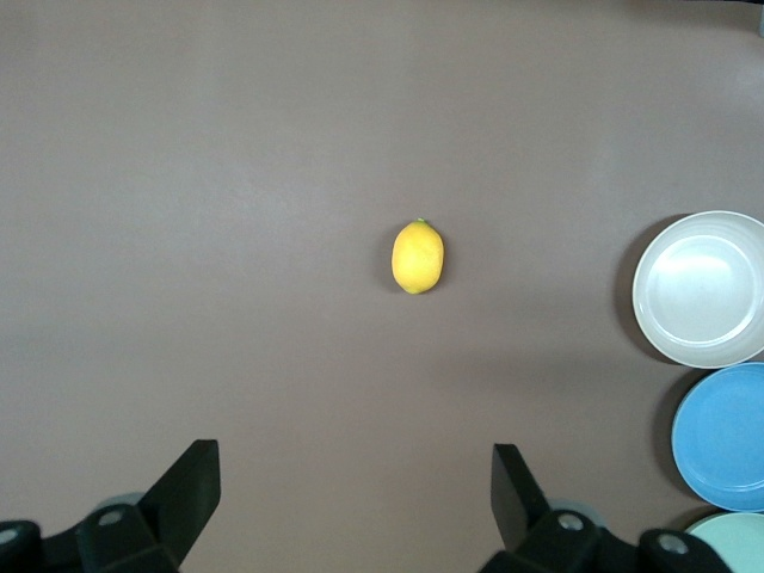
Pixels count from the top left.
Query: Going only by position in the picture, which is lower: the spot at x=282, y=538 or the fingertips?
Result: the spot at x=282, y=538
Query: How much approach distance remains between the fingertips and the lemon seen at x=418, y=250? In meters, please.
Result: 0.393m
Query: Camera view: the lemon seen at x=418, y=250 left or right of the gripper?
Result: right
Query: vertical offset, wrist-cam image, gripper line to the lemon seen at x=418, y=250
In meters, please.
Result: 0.077m up
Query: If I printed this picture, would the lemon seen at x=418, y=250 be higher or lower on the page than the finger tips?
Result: higher
